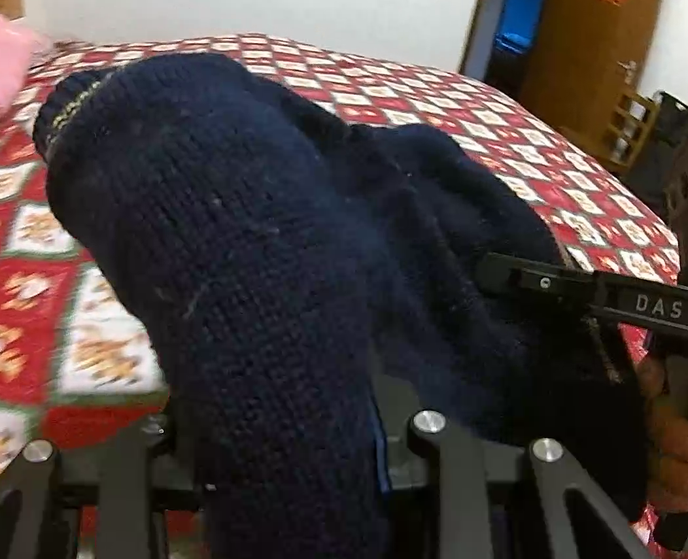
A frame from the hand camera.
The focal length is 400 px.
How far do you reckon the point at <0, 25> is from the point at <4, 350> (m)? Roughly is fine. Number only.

0.85

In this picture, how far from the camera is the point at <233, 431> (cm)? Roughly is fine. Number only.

7

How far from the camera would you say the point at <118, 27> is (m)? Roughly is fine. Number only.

1.43

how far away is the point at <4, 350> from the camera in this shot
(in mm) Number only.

220

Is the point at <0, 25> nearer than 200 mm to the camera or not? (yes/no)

No

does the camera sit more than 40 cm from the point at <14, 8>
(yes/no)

Yes

